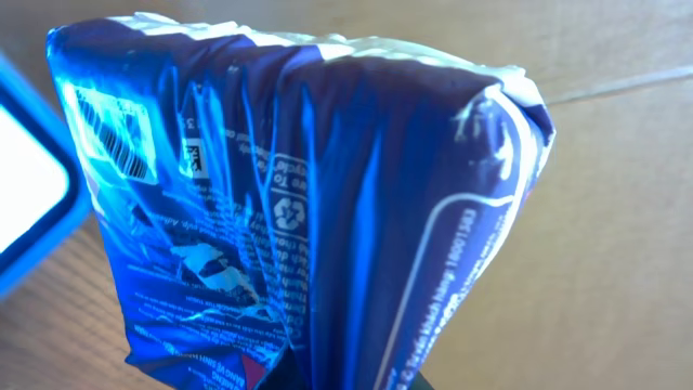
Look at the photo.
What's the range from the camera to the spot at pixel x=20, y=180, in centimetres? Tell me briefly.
11.0 cm.

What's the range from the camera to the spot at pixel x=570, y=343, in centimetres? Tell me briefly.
33.4 cm.

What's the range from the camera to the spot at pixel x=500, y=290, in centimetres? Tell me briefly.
28.5 cm.

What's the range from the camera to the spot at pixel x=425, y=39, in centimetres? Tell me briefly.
16.9 cm.

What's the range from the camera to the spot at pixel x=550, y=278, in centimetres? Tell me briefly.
27.7 cm.

